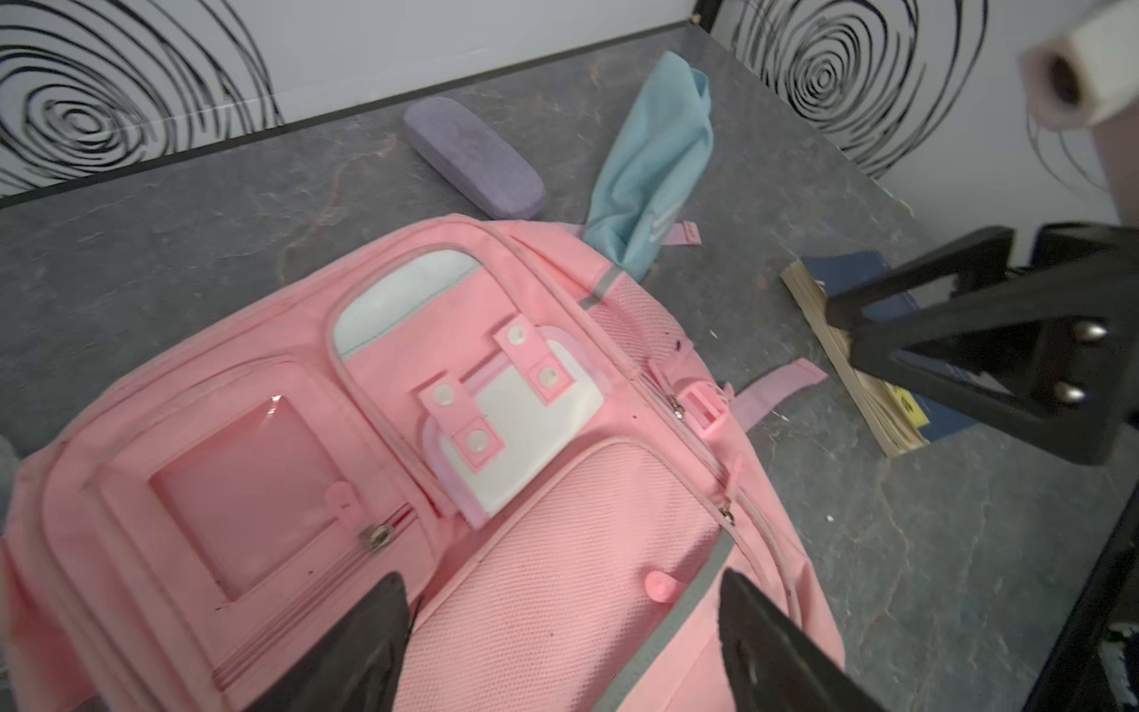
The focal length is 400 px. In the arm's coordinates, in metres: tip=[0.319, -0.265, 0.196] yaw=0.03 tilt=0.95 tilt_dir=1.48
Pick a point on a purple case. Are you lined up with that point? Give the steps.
Purple case: pixel (457, 142)
Where the gripper would land, going straight down: (520, 587)
Error right in the image ≈ -0.071 m
Error up in the image ≈ 0.338 m
Image right, in the arm's axes = (cos(yaw), sin(yaw)) = (cos(0.03), sin(0.03)) = (1.000, 0.030)
Image up, in the arm's axes = (-sin(yaw), cos(yaw)) = (-0.030, 1.000)
Move = error right × image right + error up × image up = -0.071 × (1.000, 0.030) + 0.338 × (-0.030, 1.000) = (-0.081, 0.336) m
Target = tip + move = (0.319, -0.265) + (-0.081, 0.336) = (0.238, 0.071) m
Length of the move = √((-0.081)² + 0.336²) = 0.346 m
Lined up (within 0.02 m)? 0.346 ≥ 0.02, so no
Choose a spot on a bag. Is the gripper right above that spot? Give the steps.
Bag: pixel (457, 416)
Where the gripper would land, going straight down: (520, 587)
Error right in the image ≈ -0.041 m
Error up in the image ≈ 0.085 m
Image right, in the arm's axes = (cos(yaw), sin(yaw)) = (cos(0.03), sin(0.03)) = (1.000, 0.030)
Image up, in the arm's axes = (-sin(yaw), cos(yaw)) = (-0.030, 1.000)
Move = error right × image right + error up × image up = -0.041 × (1.000, 0.030) + 0.085 × (-0.030, 1.000) = (-0.044, 0.084) m
Target = tip + move = (0.319, -0.265) + (-0.044, 0.084) = (0.275, -0.181) m
Length of the move = √((-0.044)² + 0.084²) = 0.095 m
Lined up (within 0.02 m)? 0.095 ≥ 0.02, so no
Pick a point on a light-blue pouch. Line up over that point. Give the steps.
Light-blue pouch: pixel (662, 149)
Where the gripper would land, going straight down: (520, 587)
Error right in the image ≈ 0.121 m
Error up in the image ≈ 0.344 m
Image right, in the arm's axes = (cos(yaw), sin(yaw)) = (cos(0.03), sin(0.03)) = (1.000, 0.030)
Image up, in the arm's axes = (-sin(yaw), cos(yaw)) = (-0.030, 1.000)
Move = error right × image right + error up × image up = 0.121 × (1.000, 0.030) + 0.344 × (-0.030, 1.000) = (0.111, 0.348) m
Target = tip + move = (0.319, -0.265) + (0.111, 0.348) = (0.430, 0.083) m
Length of the move = √(0.111² + 0.348²) = 0.365 m
Lined up to begin with (within 0.02 m)? 0.365 ≥ 0.02, so no
